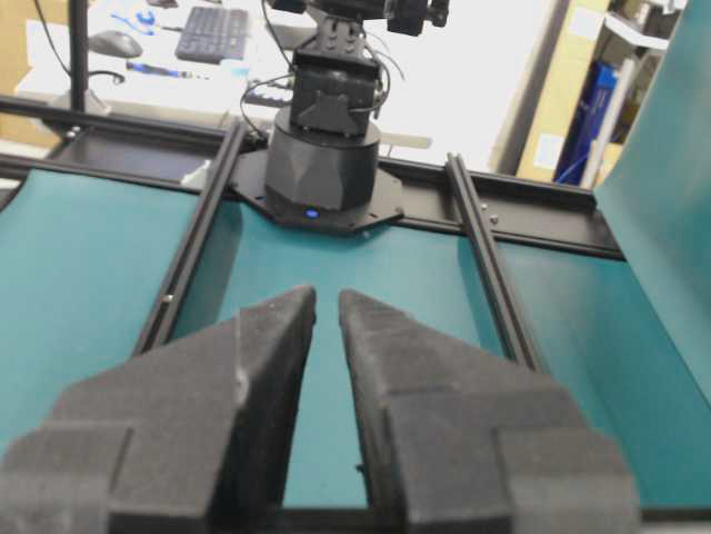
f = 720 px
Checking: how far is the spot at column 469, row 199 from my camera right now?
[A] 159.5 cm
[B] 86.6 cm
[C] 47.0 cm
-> B
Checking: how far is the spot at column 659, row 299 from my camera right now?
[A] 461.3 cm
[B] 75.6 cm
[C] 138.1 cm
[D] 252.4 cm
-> B
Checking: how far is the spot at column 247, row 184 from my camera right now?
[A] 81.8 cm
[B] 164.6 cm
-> A
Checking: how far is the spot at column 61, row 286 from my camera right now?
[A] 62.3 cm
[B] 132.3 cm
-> A
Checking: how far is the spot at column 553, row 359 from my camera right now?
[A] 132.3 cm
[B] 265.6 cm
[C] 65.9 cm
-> C
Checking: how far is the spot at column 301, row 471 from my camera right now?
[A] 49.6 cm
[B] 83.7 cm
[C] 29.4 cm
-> A
